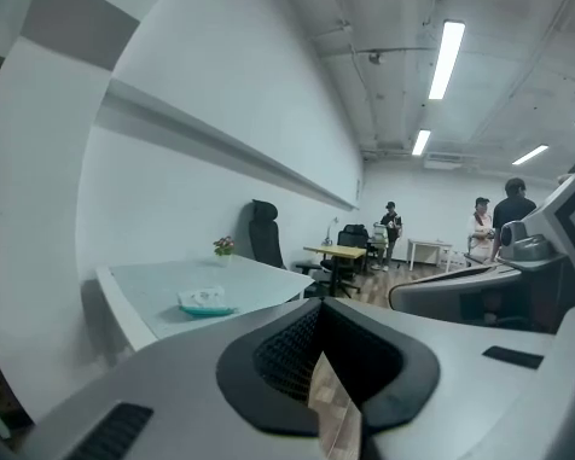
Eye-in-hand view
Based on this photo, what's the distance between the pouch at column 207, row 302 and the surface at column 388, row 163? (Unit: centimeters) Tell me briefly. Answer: About 587 centimeters, straight-line.
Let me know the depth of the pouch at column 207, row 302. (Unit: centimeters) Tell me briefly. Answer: 51 centimeters from the camera.
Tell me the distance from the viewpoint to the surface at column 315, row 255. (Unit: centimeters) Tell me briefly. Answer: Roughly 286 centimeters from the viewpoint.
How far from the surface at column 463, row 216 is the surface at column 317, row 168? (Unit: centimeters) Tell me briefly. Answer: The distance is about 504 centimeters.
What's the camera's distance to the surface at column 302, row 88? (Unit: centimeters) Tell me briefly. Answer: About 154 centimeters from the camera.
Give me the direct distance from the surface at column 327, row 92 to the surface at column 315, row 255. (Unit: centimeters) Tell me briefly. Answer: 249 centimeters or so.
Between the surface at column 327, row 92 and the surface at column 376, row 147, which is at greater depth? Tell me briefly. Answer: The surface at column 376, row 147 sits farther back.
